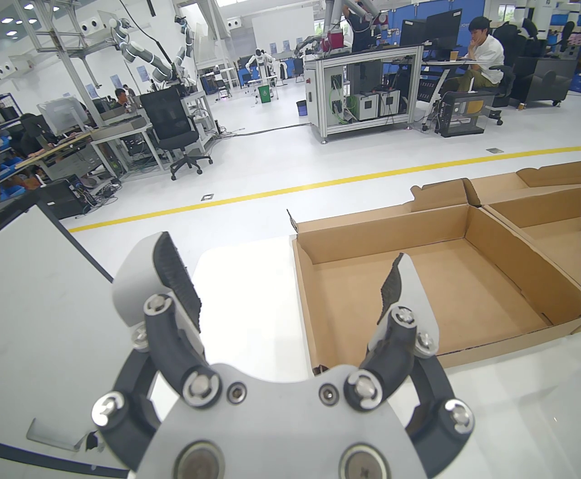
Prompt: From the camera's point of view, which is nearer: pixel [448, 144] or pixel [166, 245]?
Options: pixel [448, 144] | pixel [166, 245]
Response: pixel [166, 245]

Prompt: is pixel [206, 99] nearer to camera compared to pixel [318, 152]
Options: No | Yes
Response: No

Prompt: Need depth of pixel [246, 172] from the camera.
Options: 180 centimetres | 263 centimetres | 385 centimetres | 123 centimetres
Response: 263 centimetres

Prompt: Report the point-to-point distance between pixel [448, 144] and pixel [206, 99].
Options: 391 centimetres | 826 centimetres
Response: 391 centimetres

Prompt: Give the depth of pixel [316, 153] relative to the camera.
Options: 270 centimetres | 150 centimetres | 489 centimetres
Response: 270 centimetres

